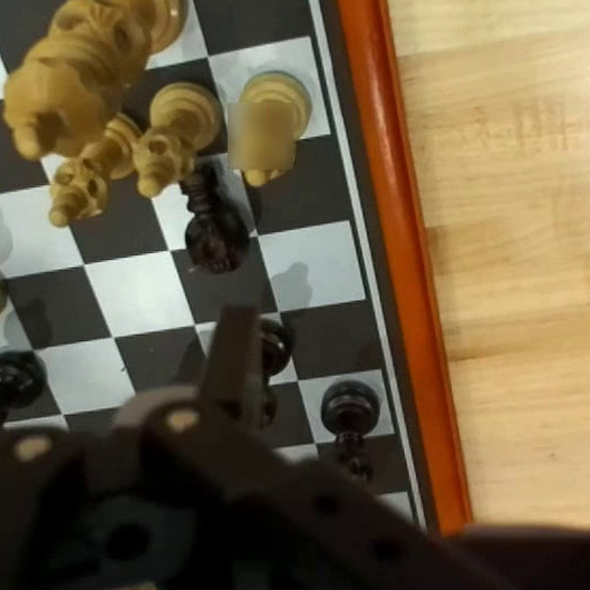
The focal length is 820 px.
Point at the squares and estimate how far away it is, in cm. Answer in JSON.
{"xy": [139, 298], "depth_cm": 36.9}
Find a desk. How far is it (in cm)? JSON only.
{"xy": [570, 292], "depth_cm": 38.5}
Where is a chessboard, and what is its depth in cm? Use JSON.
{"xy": [392, 157], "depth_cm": 33.4}
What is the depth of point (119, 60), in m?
0.241
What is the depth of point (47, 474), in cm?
10.0
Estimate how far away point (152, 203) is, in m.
0.346
